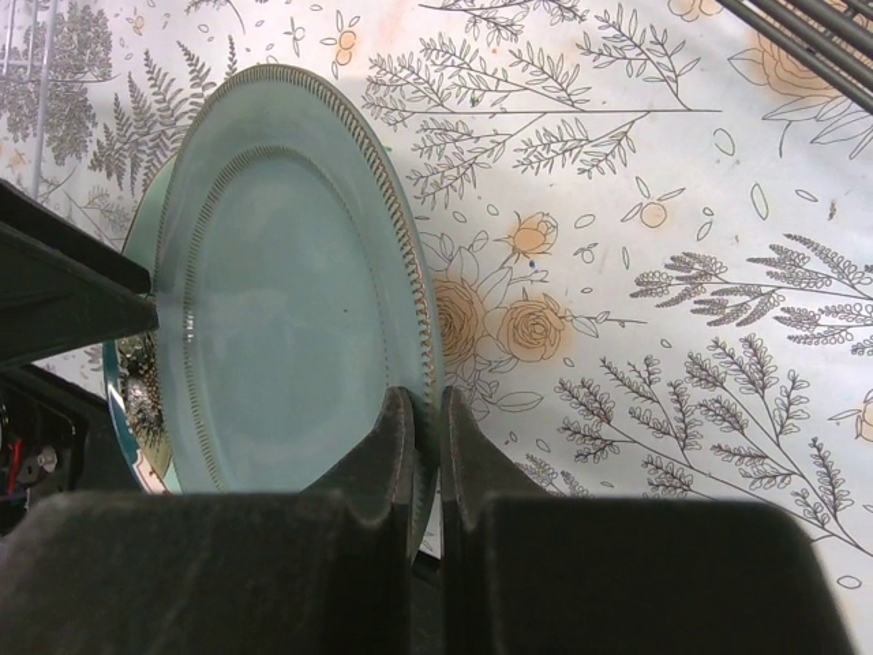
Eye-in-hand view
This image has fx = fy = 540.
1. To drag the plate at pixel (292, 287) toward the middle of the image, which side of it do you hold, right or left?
Right.
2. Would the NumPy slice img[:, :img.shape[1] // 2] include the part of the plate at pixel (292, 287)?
Yes.
